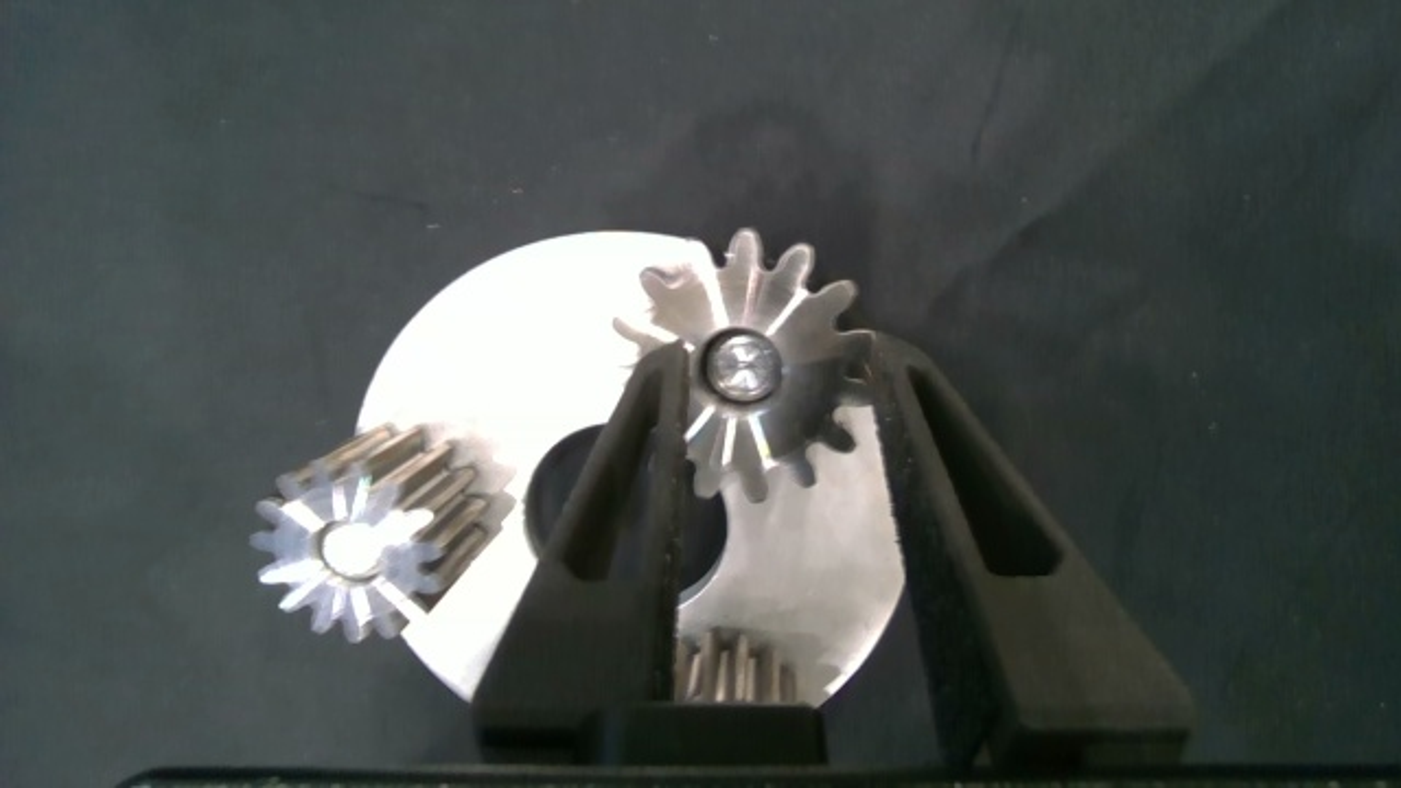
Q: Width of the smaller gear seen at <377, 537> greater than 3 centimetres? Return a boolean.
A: True
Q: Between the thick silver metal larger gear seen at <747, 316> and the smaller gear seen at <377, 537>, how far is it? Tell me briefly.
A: Just about 8.9 centimetres.
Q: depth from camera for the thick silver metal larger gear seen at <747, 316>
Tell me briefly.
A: Roughly 12.1 centimetres.
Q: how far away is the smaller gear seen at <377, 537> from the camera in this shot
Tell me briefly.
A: 14.4 centimetres from the camera.
